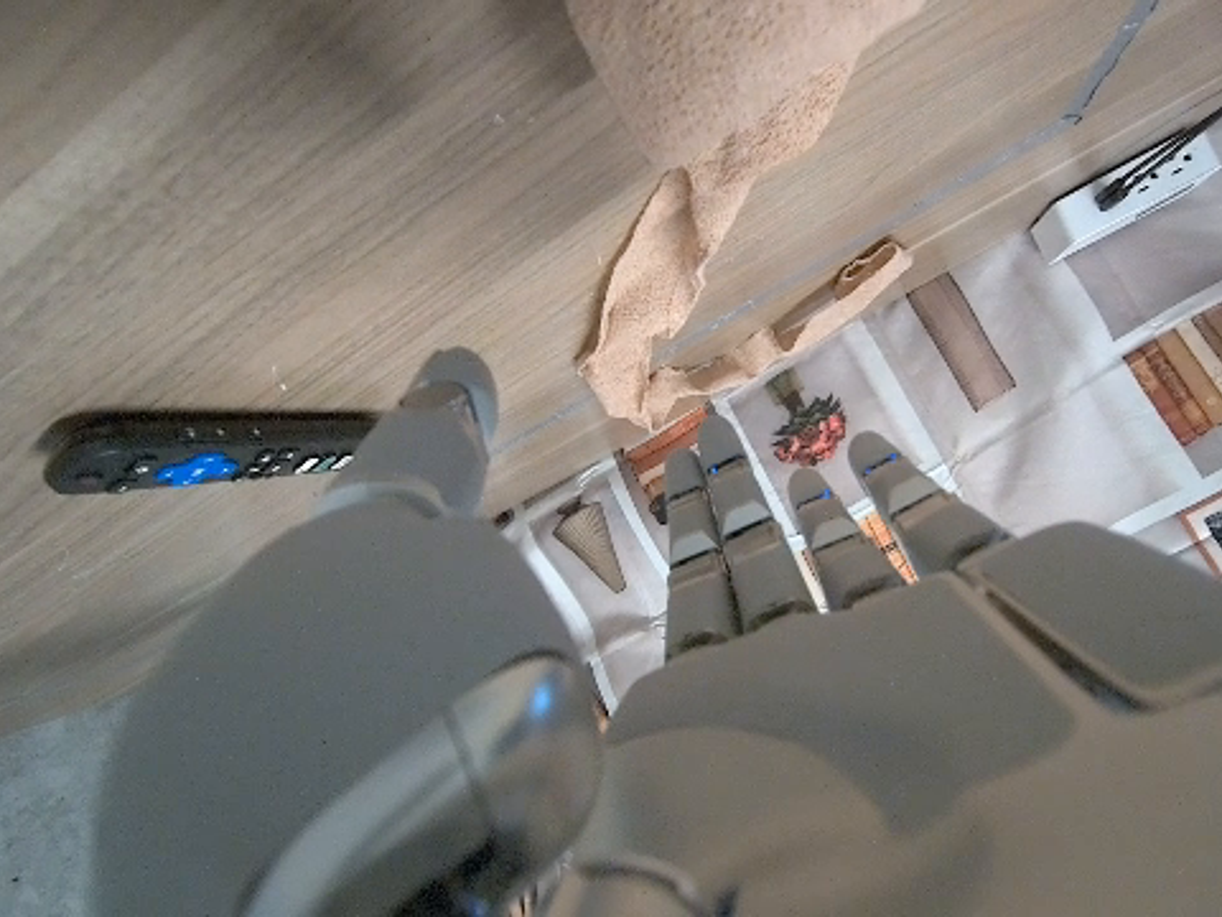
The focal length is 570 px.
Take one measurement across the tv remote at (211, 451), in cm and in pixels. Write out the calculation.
Physical size ≈ 2.9 cm
Opposite edges: (211, 413), (211, 480)
Size in the image = 480 − 413 = 67 px
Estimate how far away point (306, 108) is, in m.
0.145
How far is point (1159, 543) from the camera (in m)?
0.595
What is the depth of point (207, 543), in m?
0.399
